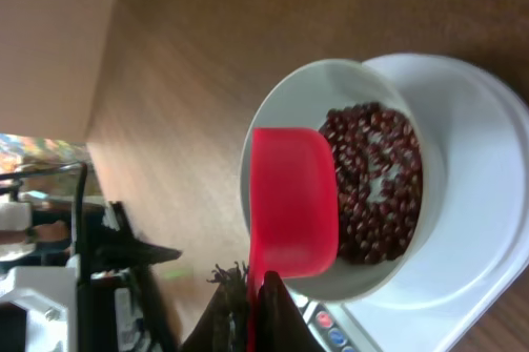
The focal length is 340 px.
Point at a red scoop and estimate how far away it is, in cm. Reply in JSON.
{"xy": [294, 194], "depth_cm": 10.9}
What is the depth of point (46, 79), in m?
0.810
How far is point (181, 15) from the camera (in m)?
0.504
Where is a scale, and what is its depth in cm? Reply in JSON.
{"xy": [432, 301], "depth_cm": 17.5}
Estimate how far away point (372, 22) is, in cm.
25.0
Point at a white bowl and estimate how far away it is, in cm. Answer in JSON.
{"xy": [331, 84], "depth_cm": 19.3}
